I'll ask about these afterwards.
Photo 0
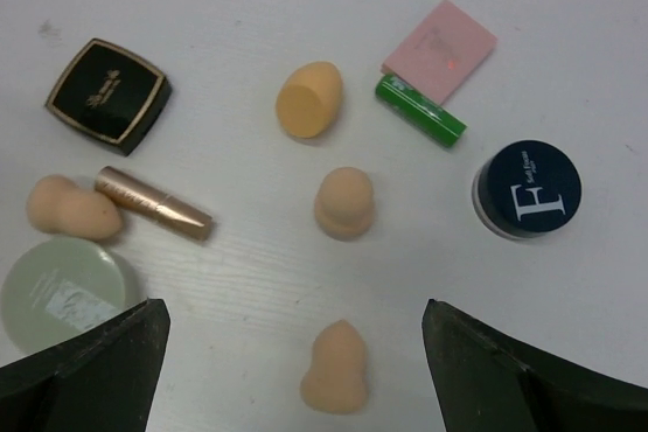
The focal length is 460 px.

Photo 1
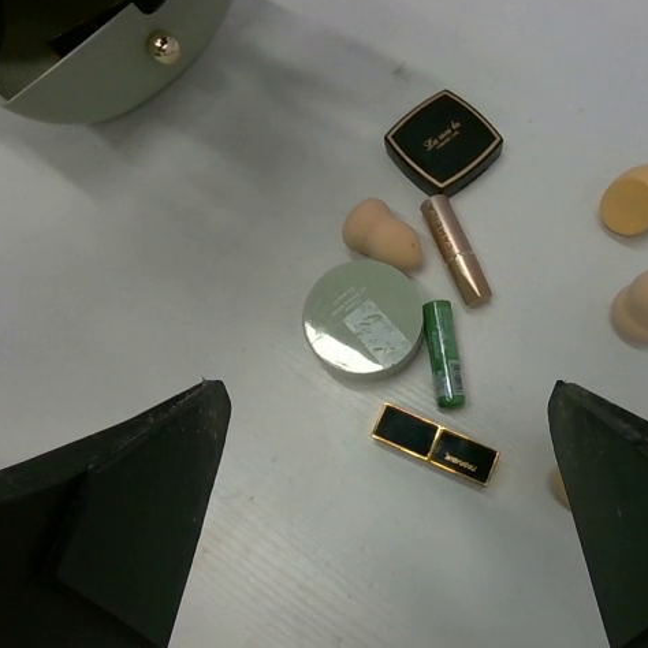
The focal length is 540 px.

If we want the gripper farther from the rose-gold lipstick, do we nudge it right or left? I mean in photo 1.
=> Left
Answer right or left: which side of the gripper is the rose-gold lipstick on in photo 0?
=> Left
